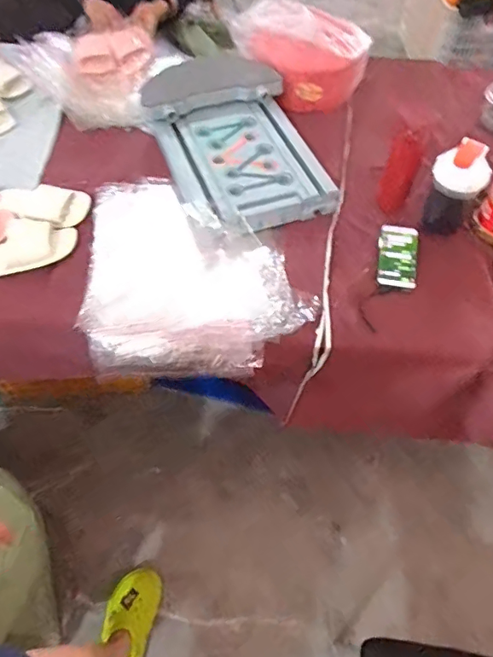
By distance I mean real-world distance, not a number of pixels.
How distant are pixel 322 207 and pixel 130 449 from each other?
93.9 cm

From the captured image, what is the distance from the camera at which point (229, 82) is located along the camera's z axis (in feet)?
4.029

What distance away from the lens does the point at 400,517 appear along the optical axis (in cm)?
148.5

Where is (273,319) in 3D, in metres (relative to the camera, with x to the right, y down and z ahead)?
(0.050, -0.017, 0.926)

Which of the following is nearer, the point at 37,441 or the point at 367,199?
the point at 367,199

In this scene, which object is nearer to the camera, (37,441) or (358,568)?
(358,568)

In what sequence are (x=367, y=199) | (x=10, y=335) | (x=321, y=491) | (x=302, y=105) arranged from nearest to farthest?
(x=10, y=335) → (x=367, y=199) → (x=302, y=105) → (x=321, y=491)

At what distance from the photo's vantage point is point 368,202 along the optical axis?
112.1 cm

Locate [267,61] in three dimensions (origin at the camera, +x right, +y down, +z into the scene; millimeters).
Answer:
(51, -648, 1213)

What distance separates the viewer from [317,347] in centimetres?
92.5

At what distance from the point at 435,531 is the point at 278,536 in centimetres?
46.4

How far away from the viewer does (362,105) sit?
1394 millimetres

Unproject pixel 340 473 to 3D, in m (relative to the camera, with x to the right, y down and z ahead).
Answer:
(0.278, 0.430, 1.473)

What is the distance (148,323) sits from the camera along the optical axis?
35.91 inches

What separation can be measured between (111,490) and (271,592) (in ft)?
1.822

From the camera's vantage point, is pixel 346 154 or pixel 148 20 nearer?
pixel 346 154

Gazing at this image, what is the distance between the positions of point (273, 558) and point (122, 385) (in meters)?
0.688

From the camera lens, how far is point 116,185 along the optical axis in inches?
44.20

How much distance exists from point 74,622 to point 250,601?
0.471 m

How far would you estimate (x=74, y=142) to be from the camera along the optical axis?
48.38 inches

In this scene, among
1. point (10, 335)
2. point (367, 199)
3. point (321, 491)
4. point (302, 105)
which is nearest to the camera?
point (10, 335)

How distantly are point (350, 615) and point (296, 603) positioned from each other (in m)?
0.151

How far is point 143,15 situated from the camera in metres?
1.416
